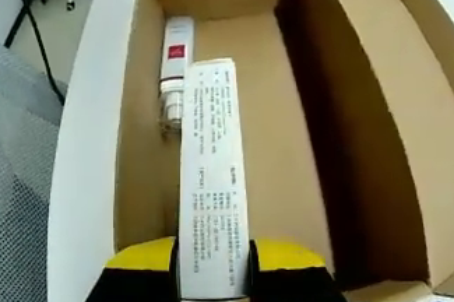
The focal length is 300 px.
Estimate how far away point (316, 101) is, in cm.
24.8
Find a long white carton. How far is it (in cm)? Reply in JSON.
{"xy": [215, 248], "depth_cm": 10.5}
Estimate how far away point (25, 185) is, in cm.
25.0
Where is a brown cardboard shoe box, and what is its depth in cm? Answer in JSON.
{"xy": [383, 165], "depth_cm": 15.2}
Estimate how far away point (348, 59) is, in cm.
19.0
